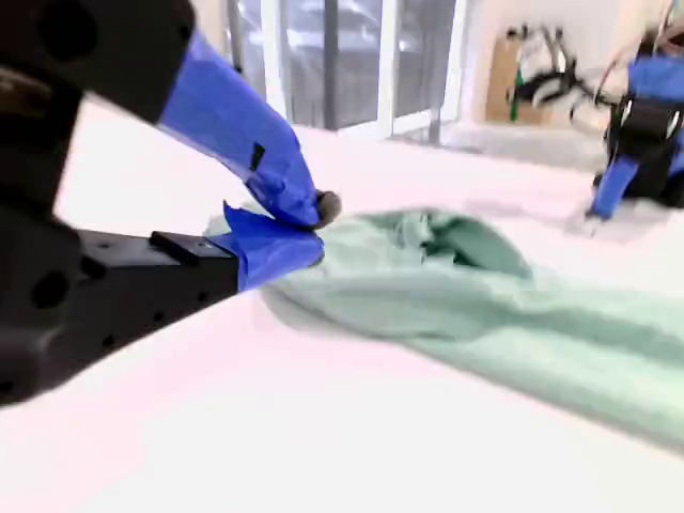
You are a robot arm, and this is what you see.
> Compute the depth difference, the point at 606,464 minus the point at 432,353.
-4.8 centimeters
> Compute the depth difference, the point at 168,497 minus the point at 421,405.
-2.9 centimeters
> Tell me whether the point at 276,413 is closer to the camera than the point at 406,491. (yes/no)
No
